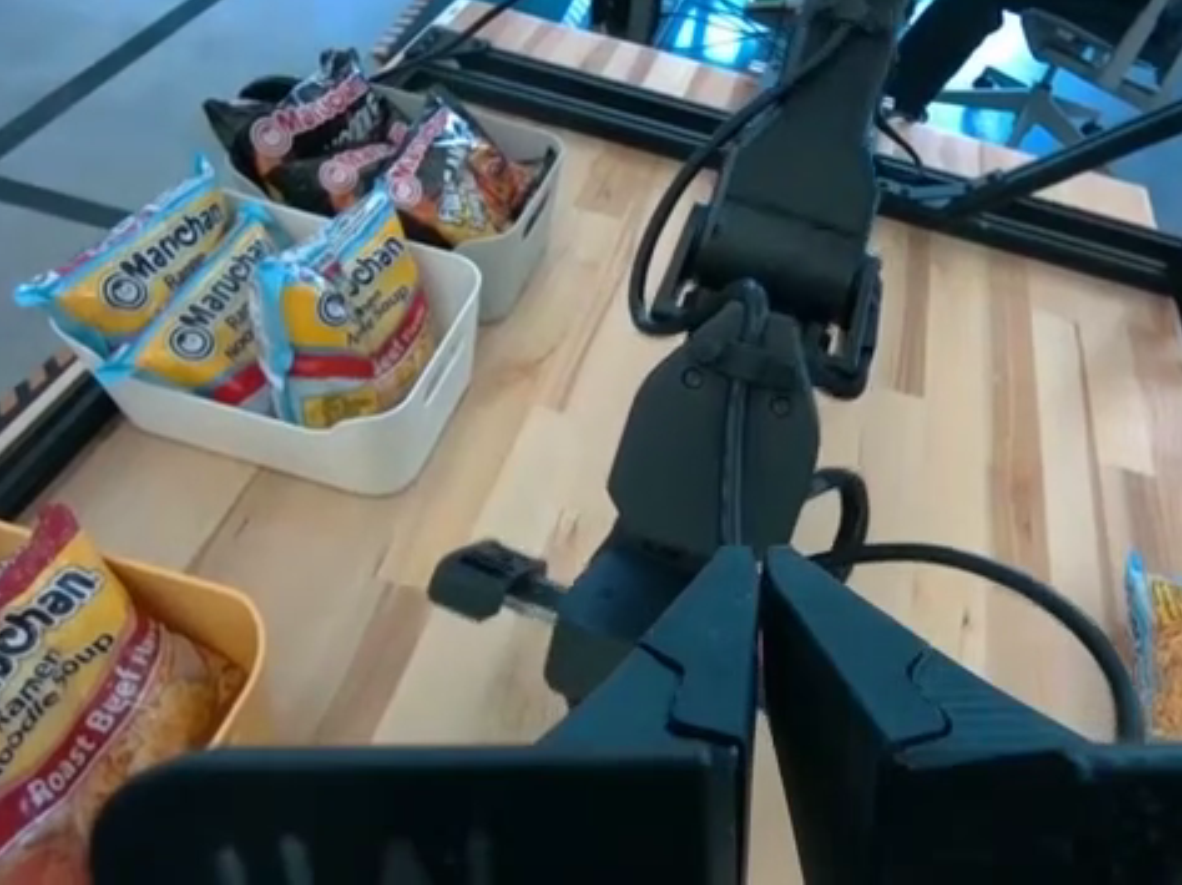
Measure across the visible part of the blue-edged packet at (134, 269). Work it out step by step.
Actual size ≈ 11.9 cm
Opposite edges: (58, 325), (228, 202)
Size in the image = √((228 - 58)² + (325 - 202)²) = 210 px
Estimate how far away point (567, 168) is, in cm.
70.9
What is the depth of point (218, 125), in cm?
50.9
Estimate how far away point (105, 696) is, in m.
0.32
